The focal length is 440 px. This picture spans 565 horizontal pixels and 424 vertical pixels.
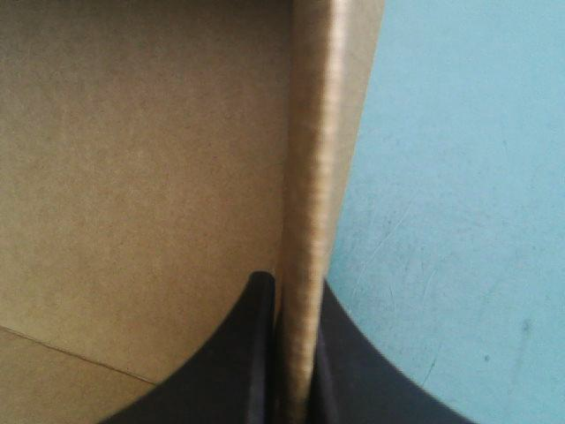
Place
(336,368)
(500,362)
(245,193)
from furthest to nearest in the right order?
(500,362), (245,193), (336,368)

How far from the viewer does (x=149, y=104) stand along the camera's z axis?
0.187 metres

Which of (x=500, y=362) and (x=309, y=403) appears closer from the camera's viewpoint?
(x=309, y=403)

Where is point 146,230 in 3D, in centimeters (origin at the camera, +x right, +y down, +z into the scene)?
(-5.9, 1.7, 19.3)

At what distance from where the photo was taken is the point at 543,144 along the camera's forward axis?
35.4 centimetres

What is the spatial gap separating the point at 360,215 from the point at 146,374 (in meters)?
0.203

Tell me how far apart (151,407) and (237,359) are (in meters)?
0.019

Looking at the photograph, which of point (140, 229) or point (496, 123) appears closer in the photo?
point (140, 229)

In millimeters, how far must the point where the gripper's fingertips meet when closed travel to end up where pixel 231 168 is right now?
77

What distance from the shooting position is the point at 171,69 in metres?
0.184

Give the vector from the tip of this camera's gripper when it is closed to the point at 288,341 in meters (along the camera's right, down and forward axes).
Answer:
(0.000, -0.001, -0.033)

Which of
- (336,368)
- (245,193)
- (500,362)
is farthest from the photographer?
(500,362)

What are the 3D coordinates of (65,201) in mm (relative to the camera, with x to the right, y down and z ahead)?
(-98, 5, 199)

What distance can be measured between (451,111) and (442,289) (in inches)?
5.78

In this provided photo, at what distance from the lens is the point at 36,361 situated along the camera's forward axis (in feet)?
0.680

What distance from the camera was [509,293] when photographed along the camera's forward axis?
0.321 m

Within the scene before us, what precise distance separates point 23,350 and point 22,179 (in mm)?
82

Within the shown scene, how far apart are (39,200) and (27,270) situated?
34 millimetres

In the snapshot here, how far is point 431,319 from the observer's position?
12.56 inches

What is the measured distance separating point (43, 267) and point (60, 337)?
34 millimetres

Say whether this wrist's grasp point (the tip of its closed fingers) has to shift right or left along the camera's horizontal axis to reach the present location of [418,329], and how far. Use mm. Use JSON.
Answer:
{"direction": "right", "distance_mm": 97}

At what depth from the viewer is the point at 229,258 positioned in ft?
0.610

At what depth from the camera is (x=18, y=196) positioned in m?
0.203

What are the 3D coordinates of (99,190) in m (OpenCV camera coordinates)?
(-0.081, 0.000, 0.195)

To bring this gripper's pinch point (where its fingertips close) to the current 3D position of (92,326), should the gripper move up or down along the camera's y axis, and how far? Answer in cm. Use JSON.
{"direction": "down", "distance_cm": 3.0}

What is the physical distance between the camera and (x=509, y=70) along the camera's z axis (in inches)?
14.74

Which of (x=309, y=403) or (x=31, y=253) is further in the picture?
(x=31, y=253)
